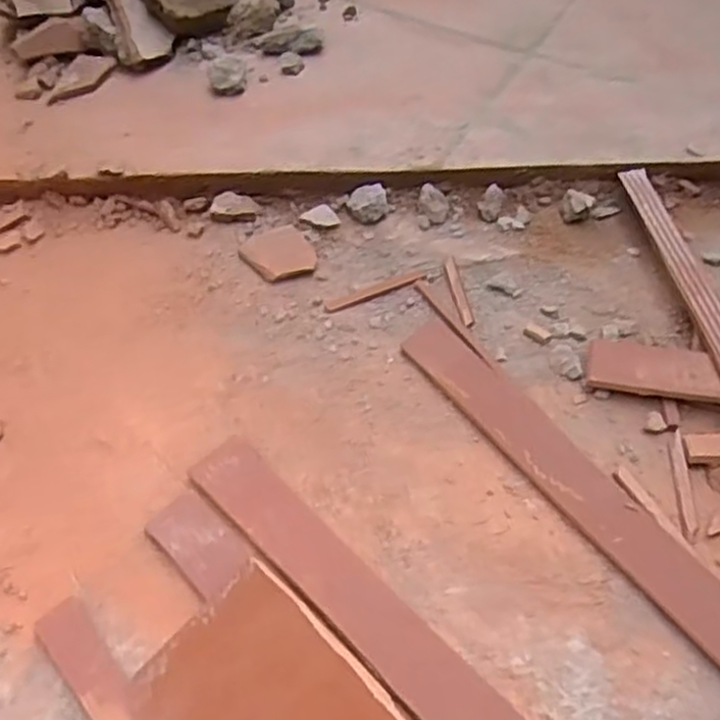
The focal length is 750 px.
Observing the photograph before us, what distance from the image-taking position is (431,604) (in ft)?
2.136

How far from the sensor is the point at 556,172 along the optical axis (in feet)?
3.017

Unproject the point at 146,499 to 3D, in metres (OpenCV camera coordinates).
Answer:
(-0.202, 0.132, 0.713)

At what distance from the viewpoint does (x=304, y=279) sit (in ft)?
2.853

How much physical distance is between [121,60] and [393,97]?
0.377 meters

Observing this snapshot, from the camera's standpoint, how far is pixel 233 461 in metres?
0.724

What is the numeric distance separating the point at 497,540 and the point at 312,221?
17.42 inches

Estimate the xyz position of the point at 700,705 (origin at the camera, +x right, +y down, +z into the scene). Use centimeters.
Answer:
(26.9, 27.3, 59.6)

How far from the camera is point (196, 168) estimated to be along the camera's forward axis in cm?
91.9

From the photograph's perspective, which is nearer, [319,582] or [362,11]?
[319,582]

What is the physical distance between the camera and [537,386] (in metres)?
0.778

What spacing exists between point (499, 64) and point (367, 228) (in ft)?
1.065

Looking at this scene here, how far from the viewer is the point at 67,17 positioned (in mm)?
1031

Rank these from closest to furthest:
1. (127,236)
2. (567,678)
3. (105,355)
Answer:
(567,678) < (105,355) < (127,236)

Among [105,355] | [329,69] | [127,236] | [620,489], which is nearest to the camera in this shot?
[620,489]

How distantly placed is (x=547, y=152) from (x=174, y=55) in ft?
1.745

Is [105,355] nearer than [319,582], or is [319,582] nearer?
[319,582]

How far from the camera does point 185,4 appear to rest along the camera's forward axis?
1.030 meters

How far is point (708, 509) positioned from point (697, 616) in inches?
4.31

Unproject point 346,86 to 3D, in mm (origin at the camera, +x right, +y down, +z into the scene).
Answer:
(-18, -366, 1007)

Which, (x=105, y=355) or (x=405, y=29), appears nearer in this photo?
(x=105, y=355)

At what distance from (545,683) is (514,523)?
138 millimetres

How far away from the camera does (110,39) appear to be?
40.60 inches
